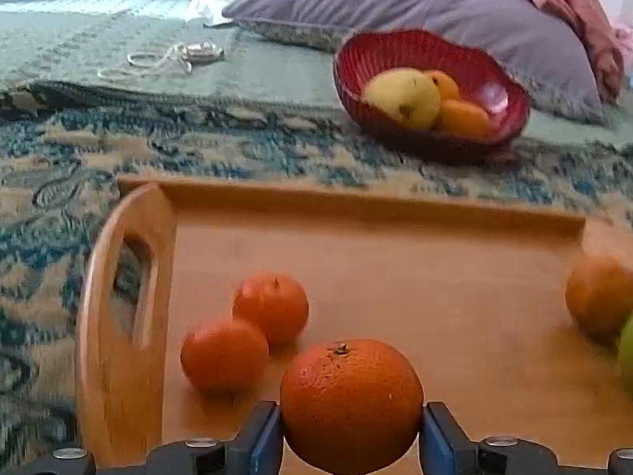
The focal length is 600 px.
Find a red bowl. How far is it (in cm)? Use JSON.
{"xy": [368, 54], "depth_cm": 64.5}
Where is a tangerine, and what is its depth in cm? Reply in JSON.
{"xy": [351, 396], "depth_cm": 14.0}
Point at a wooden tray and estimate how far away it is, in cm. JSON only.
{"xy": [459, 283], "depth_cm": 36.0}
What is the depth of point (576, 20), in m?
1.01
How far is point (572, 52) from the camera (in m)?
0.95
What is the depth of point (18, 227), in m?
0.33
